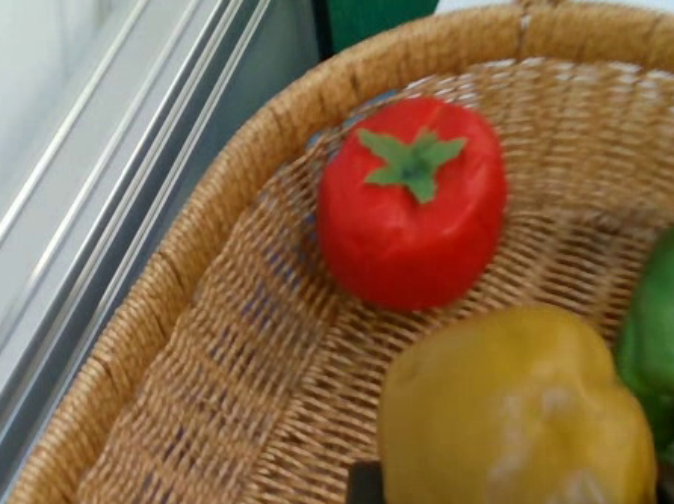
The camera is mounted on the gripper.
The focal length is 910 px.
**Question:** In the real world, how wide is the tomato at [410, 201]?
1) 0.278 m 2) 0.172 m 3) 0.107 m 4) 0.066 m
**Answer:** 4

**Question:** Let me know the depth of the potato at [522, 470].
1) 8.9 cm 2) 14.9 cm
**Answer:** 2

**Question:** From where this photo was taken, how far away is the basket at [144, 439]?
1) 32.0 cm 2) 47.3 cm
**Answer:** 1

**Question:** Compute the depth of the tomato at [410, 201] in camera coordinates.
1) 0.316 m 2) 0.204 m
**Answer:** 1

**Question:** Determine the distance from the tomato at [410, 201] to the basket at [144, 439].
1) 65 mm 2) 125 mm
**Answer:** 2

